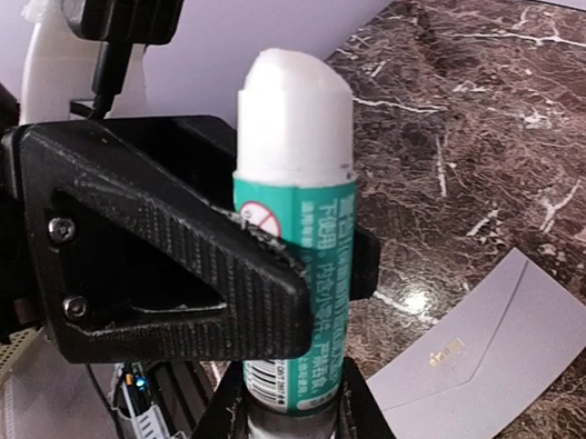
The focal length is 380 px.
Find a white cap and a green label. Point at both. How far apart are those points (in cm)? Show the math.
White cap: at (294, 101), depth ≈ 5.8 cm
Green label: at (314, 218), depth ≈ 6.4 cm
Offset across the image ≈ 1.9 cm
Depth offset = 6.4 - 5.8 = 0.6 cm
Straight-line distance = √(offset across the image² + depth offset²) = √(1.9² + 0.6²) = 2.0 cm
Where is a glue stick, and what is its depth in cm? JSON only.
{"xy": [294, 179], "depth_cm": 6.1}
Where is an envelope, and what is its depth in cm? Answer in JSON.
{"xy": [482, 366], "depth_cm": 25.4}
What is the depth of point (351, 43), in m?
0.652
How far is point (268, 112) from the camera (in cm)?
5.9
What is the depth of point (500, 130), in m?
0.380
